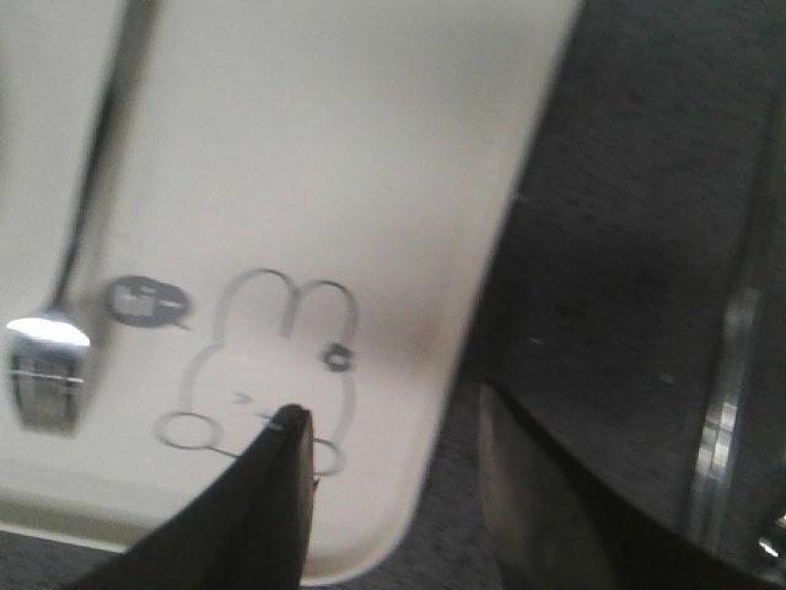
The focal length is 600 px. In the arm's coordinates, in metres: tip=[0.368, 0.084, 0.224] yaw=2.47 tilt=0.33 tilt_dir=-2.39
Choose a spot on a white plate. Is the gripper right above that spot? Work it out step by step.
White plate: at (334, 144)
Going straight down, the gripper lands at: (387, 359)
Error right in the picture ≈ -0.018 m
Error up in the picture ≈ 0.077 m
Picture right, in the arm's axes = (cos(yaw), sin(yaw)) = (cos(2.47), sin(2.47)) = (-0.783, 0.622)
Picture up, in the arm's axes = (-sin(yaw), cos(yaw)) = (-0.622, -0.783)
Move = error right × picture right + error up × picture up = -0.018 × (-0.783, 0.622) + 0.077 × (-0.622, -0.783) = (-0.034, -0.071) m
Goal = tip + move = (0.368, 0.084) + (-0.034, -0.071) = (0.334, 0.013) m
Length of the move = √((-0.034)² + (-0.071)²) = 0.079 m
Lined up (within 0.02 m)? 0.079 ≥ 0.02, so no
